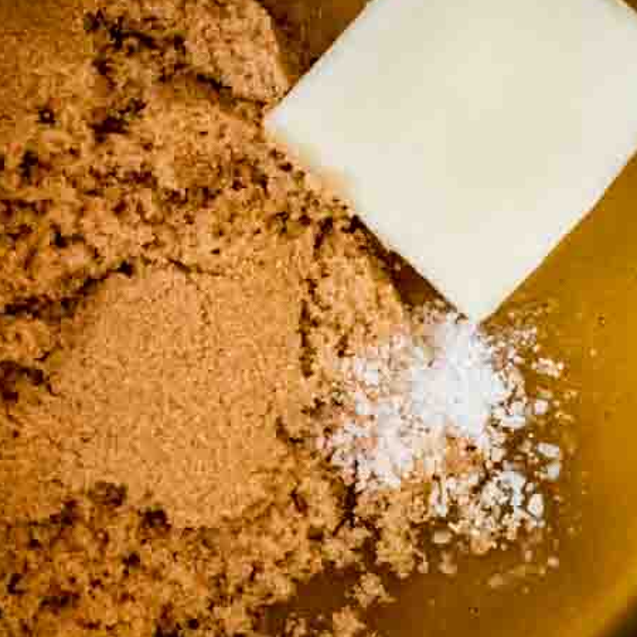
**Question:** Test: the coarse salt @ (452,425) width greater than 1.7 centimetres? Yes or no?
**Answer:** Yes

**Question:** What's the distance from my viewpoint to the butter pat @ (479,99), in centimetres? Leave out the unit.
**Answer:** 46.3

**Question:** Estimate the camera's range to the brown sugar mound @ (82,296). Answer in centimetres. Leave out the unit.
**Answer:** 46.2

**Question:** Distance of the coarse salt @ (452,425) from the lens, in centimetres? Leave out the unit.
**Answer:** 47.2

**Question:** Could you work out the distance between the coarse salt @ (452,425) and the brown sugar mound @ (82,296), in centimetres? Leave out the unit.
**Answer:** 5.7

